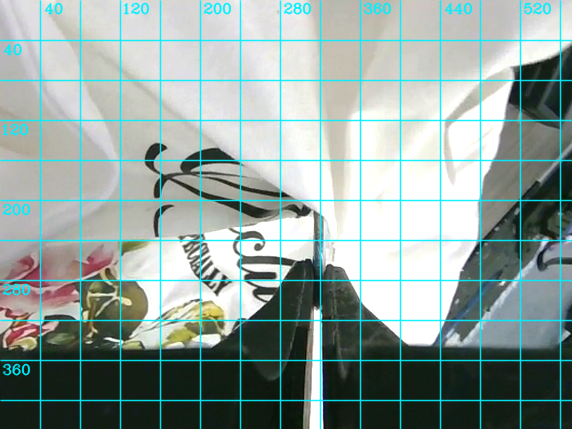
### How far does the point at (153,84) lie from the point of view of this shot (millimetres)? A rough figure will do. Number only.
132

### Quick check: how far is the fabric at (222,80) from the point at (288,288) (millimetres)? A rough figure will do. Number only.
62

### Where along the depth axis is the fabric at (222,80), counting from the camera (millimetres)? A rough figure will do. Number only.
132

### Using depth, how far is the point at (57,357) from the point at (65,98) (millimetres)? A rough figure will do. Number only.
109

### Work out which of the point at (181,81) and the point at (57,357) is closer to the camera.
point at (57,357)

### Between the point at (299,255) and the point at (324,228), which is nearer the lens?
point at (324,228)

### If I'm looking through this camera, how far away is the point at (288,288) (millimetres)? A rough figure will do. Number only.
112

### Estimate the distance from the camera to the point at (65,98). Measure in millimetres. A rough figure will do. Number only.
126

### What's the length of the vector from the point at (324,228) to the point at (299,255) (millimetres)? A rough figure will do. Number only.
87

